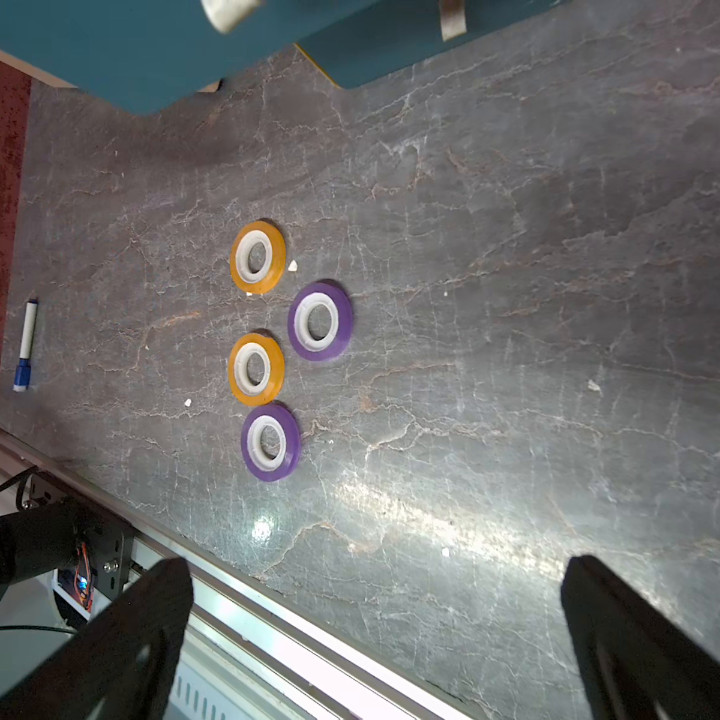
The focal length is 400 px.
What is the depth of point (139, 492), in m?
0.399
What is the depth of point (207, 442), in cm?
35.5
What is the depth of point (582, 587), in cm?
8.8
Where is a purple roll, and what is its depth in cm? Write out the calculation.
Position in the image: (327, 296)
Endpoints: (320, 281), (320, 360)
Span in pixels = 360 − 281 = 79 px
Real span ≈ 5.3 cm
Depth = focal length × real span ÷ span in pixels = 400 × 5.3 ÷ 79 = 26.8 cm
